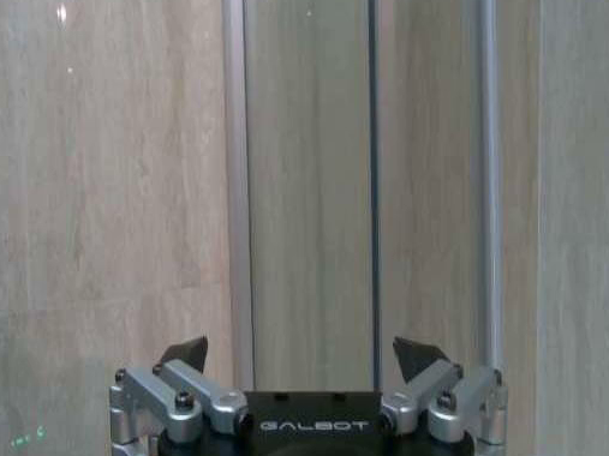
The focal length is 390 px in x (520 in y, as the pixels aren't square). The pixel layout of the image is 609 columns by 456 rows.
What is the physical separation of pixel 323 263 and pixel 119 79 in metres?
0.460

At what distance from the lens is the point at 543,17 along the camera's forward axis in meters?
1.063

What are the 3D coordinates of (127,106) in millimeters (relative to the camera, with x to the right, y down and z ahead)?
(-295, -153, 633)

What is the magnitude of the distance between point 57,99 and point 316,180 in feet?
1.514

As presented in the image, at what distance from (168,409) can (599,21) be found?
3.896 feet

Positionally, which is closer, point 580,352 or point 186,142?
point 186,142

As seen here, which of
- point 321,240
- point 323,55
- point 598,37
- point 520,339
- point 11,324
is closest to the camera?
point 11,324

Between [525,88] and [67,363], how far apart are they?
3.805ft

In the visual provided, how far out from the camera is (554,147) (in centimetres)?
104.8

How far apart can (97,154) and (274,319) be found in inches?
15.33

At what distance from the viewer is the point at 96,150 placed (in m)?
0.616

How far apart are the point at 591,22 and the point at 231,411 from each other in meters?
1.180

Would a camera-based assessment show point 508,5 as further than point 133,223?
Yes

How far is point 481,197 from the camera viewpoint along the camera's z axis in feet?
1.053

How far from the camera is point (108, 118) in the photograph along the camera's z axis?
2.039ft

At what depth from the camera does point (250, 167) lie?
28.16 inches

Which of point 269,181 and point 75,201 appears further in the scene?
point 269,181

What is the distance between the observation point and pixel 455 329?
996 mm

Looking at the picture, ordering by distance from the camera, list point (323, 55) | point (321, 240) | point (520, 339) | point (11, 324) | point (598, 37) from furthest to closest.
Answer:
point (520, 339)
point (598, 37)
point (321, 240)
point (323, 55)
point (11, 324)

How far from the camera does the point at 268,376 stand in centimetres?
77.0

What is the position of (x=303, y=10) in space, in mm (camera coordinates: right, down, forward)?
(-3, -304, 719)

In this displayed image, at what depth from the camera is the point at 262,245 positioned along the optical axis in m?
0.745

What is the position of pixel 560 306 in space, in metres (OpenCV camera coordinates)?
(0.658, 0.152, 1.044)
